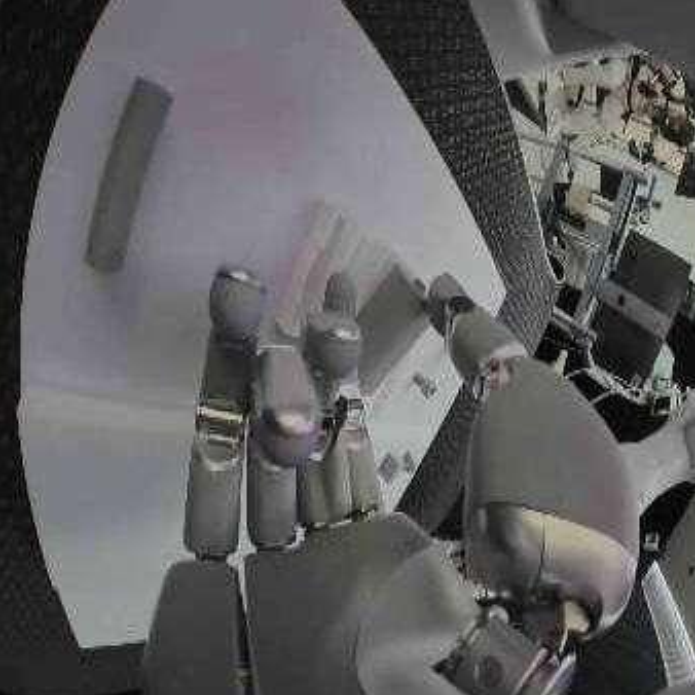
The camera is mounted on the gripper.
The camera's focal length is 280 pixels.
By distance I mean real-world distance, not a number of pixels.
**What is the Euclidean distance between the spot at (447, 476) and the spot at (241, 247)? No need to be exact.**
Roughly 51 cm.

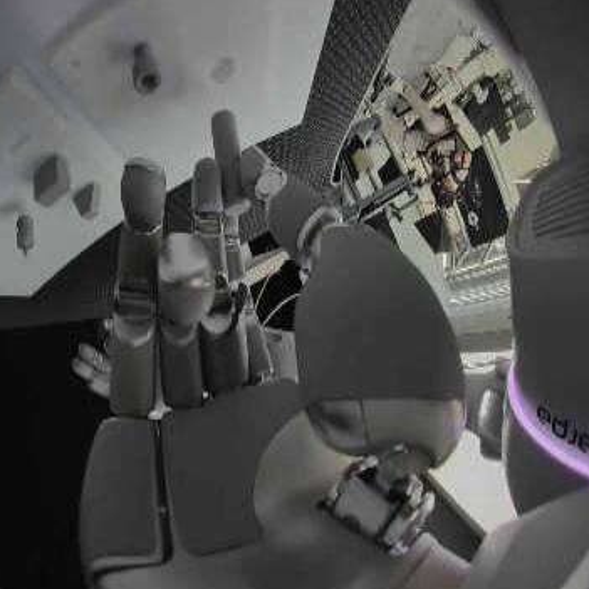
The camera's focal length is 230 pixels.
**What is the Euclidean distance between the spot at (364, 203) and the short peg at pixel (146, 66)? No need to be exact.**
Roughly 117 cm.

